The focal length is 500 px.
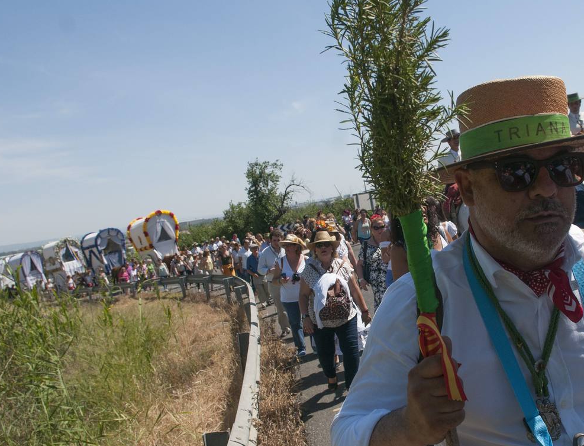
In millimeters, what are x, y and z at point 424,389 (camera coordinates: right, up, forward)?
(350, -440, 1323)

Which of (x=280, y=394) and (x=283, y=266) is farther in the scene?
(x=283, y=266)

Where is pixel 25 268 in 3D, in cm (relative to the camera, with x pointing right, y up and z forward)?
(-1724, -293, 3201)

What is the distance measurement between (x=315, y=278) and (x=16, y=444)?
3572 mm

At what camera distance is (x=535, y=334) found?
5.37 feet

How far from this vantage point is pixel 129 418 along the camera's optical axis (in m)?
5.02

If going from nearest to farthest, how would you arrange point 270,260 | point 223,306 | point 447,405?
point 447,405 < point 270,260 < point 223,306

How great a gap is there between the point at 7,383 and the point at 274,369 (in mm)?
3026

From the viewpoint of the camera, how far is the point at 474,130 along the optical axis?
5.63 ft

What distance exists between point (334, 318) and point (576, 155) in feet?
13.9

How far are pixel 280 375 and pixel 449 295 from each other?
14.9ft

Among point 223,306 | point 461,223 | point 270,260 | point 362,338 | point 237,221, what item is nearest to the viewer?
point 461,223

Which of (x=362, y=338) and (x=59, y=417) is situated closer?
(x=59, y=417)

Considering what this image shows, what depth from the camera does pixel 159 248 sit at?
29518 mm

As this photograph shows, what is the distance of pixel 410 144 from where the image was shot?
4.42ft

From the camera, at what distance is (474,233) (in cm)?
183

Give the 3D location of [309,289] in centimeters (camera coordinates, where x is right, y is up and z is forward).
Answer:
(23, -86, 642)

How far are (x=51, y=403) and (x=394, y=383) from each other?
514 cm

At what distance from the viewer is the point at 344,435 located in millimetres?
1545

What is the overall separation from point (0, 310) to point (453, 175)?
6812 millimetres

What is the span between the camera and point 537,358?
160 centimetres

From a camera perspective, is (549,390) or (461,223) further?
(461,223)

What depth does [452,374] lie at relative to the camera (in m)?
1.30
